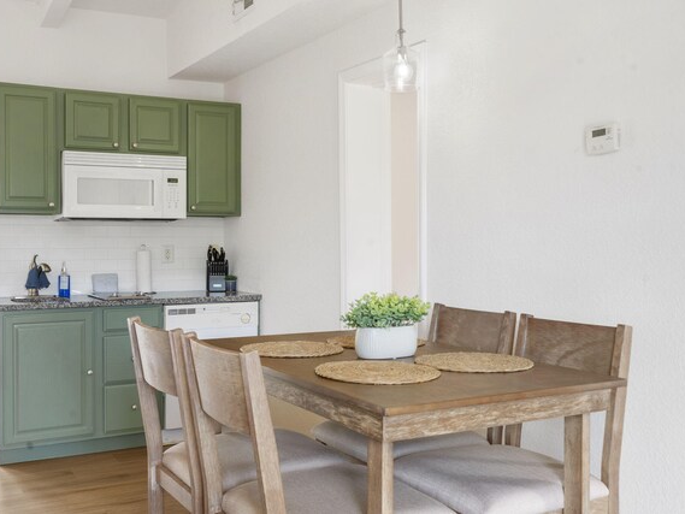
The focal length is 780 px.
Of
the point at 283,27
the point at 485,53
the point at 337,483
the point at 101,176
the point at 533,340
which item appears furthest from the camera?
the point at 101,176

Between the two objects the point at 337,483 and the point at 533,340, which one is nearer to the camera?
the point at 337,483

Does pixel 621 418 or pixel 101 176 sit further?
pixel 101 176

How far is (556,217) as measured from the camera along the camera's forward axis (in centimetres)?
273

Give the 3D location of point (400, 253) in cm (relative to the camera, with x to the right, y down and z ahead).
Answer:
(37, -2, 497)

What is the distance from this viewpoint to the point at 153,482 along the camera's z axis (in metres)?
2.55

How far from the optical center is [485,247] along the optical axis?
304 cm

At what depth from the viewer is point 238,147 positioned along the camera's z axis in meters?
5.14

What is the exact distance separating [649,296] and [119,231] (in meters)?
3.61

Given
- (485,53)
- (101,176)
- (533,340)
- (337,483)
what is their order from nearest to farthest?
(337,483) < (533,340) < (485,53) < (101,176)

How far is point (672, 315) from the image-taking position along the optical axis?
91.8 inches

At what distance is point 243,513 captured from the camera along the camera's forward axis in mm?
1991

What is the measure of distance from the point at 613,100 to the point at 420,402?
1.32m

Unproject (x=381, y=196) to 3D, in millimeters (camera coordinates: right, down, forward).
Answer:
(197, -308, 4018)

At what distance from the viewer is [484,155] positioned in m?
3.04

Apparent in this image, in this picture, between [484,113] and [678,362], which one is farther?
[484,113]

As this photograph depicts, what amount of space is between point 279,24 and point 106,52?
5.43 ft

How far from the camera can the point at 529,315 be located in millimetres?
2536

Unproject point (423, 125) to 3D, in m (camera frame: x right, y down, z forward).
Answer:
(0.34, -0.56, 3.35)

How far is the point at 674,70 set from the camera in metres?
2.32

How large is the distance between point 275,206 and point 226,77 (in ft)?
3.52

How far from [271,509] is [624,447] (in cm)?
126

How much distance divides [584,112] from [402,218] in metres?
2.49
